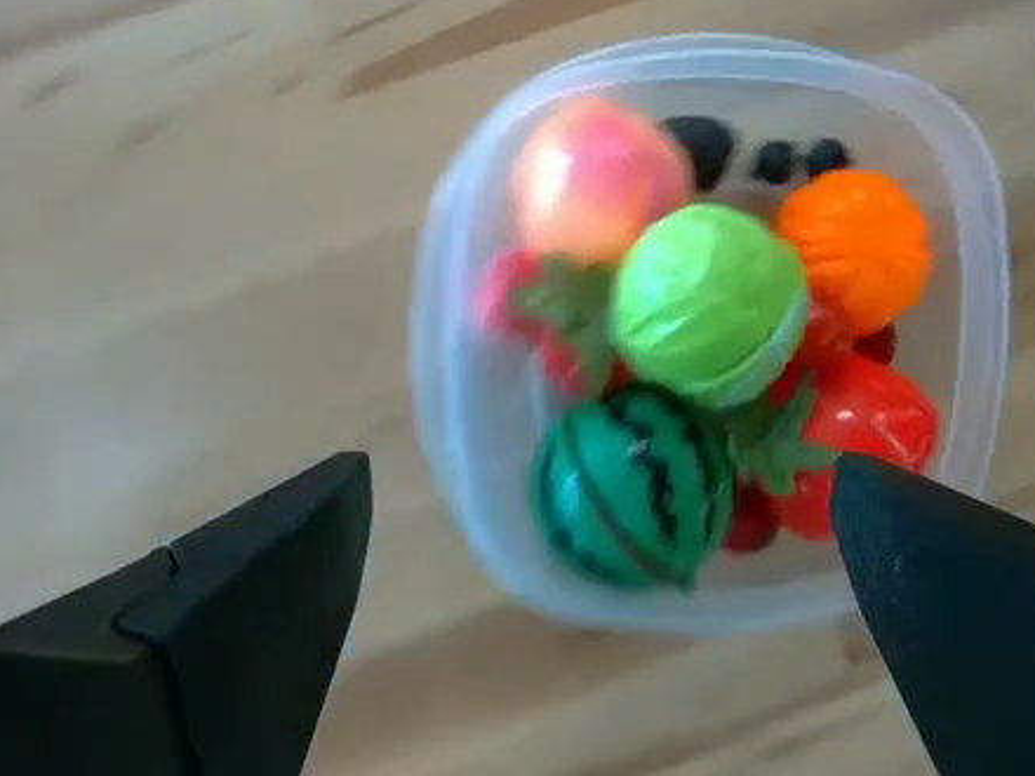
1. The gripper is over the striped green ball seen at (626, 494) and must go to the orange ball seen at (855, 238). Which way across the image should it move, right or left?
Right
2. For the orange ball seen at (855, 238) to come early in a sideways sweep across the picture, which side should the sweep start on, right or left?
Right
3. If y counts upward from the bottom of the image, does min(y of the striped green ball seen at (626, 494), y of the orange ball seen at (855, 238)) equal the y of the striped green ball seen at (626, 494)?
Yes
